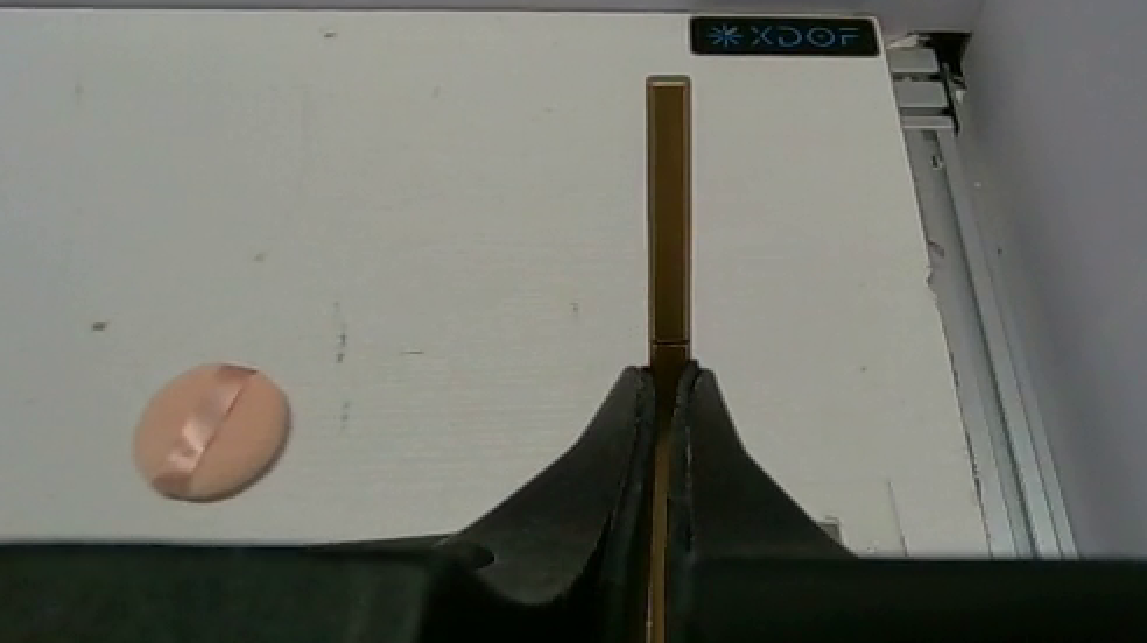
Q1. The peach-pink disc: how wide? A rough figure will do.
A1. 6 cm

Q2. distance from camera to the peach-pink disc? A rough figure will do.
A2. 37 cm

